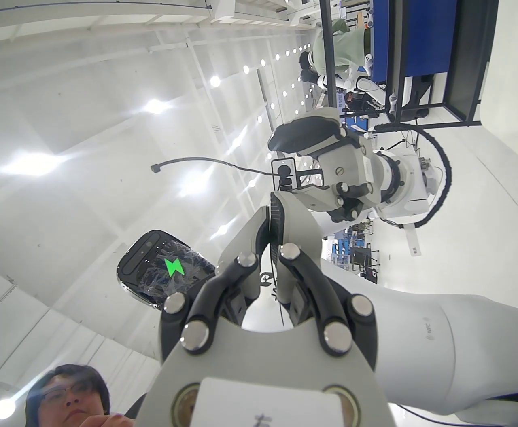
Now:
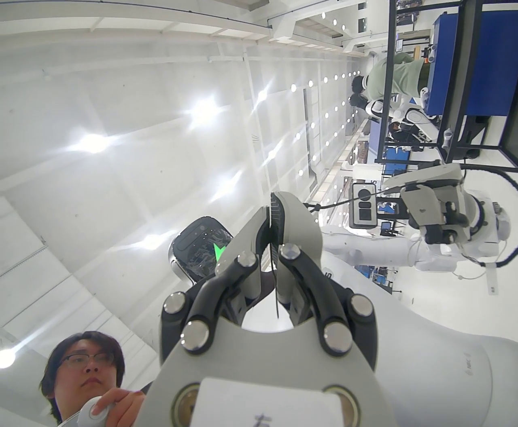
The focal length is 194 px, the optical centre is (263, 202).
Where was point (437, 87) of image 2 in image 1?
[378, 53]
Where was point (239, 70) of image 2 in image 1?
[185, 58]
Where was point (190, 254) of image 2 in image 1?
[139, 276]
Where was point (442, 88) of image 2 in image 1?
[383, 53]
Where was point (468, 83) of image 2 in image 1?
[405, 44]
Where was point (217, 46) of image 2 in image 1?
[156, 34]
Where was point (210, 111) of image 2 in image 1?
[161, 106]
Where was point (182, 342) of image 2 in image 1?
on the gripper
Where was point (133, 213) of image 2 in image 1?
[100, 230]
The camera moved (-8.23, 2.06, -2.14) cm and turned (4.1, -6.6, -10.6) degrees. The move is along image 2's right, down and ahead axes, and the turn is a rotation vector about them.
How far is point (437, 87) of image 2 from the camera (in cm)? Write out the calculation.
Match in image 1: (378, 53)
Lens distortion: too large to triangulate
Estimated depth: about 132.2 cm
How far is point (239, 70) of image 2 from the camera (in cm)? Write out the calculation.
Match in image 1: (185, 58)
Lens distortion: too large to triangulate
Estimated depth: about 429.7 cm
